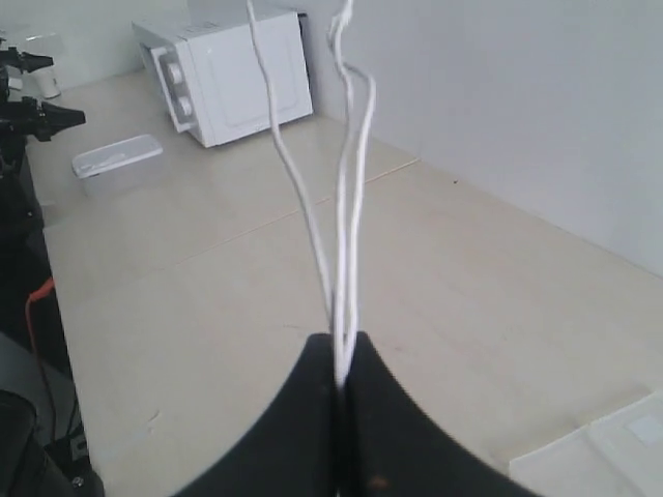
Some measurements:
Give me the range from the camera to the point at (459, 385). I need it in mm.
about 574 mm

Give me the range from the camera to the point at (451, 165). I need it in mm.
about 958 mm

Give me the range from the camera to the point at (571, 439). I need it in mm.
about 503 mm

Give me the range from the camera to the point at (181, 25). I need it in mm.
about 1250 mm

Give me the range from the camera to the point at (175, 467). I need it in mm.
about 540 mm

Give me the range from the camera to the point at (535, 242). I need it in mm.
about 764 mm

